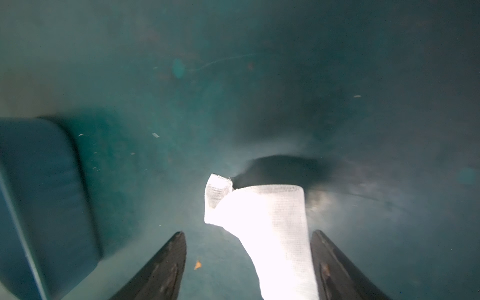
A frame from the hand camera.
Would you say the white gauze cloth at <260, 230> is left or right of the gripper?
My answer: right.
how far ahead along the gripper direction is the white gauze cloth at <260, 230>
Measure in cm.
Around 1.8 centimeters forward.
